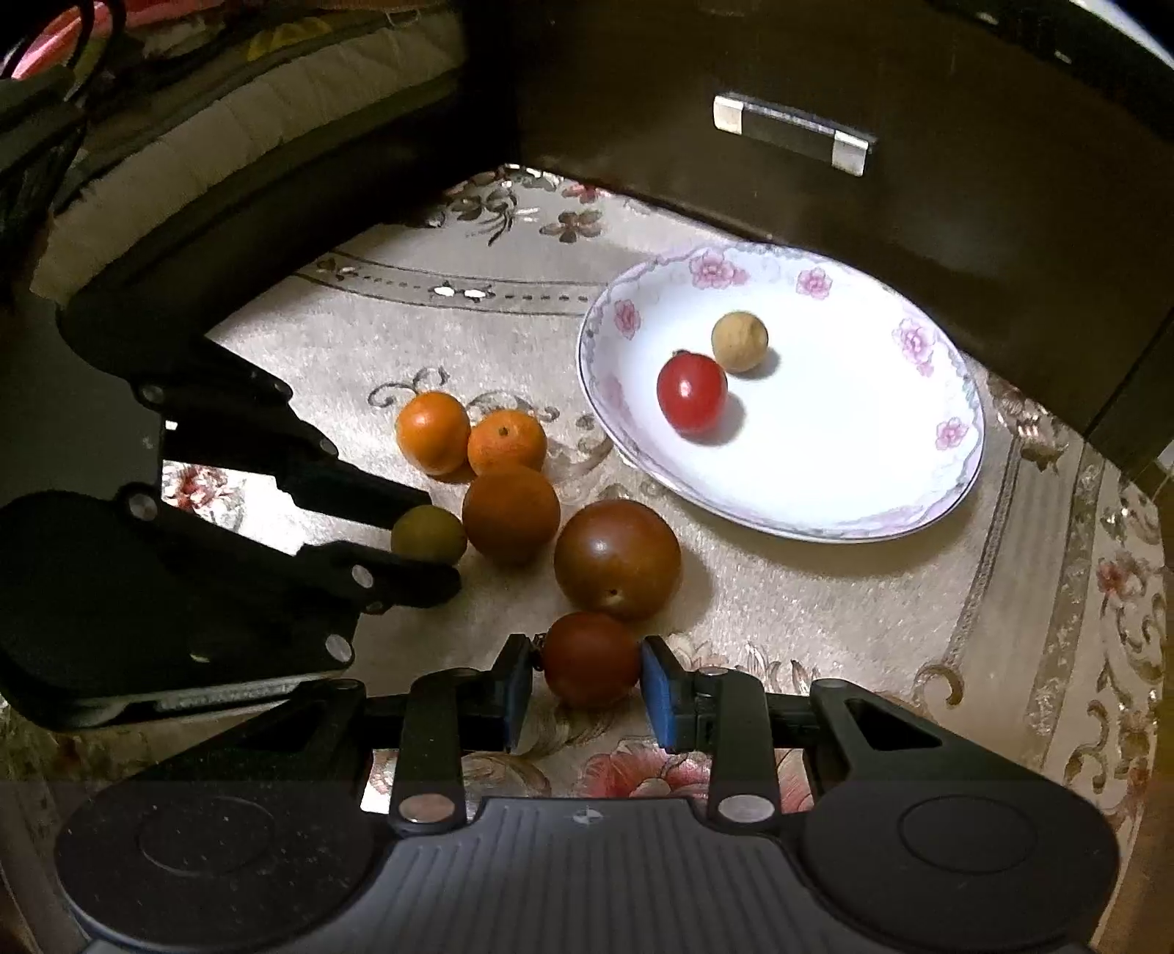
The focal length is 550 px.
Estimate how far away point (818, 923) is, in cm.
3.5
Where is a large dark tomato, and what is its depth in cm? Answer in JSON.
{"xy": [617, 560], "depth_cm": 16.0}
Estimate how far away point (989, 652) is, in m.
0.17
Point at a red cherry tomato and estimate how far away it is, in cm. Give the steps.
Position in the image: (690, 393)
Endpoints: (656, 384), (724, 404)
Apparent size = √((724 - 656)² + (404 - 384)²) = 71 px
True size ≈ 2.8 cm
Depth = focal length · true size / apparent size = 550 · 2.8 / 71 = 21.7 cm
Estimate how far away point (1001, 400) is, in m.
0.23
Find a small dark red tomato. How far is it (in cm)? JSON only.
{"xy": [591, 659], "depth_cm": 13.3}
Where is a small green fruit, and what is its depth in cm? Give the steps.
Position in the image: (428, 534)
Endpoints: (393, 528), (467, 538)
Apparent size = √((467 - 393)² + (538 - 528)²) = 75 px
True size ≈ 2.5 cm
Depth = focal length · true size / apparent size = 550 · 2.5 / 75 = 18.3 cm
